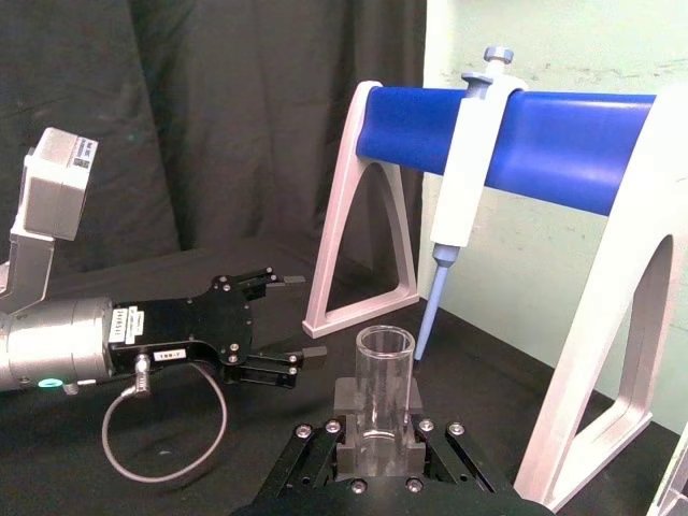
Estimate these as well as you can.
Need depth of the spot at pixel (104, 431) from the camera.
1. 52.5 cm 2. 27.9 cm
2. 27.9 cm
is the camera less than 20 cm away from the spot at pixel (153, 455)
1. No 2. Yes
1. No
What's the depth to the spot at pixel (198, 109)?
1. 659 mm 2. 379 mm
1. 659 mm
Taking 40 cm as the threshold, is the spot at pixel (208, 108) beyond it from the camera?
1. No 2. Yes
2. Yes
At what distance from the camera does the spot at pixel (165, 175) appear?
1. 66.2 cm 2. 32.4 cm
1. 66.2 cm
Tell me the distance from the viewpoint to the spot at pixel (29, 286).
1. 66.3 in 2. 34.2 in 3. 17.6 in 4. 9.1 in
4. 9.1 in
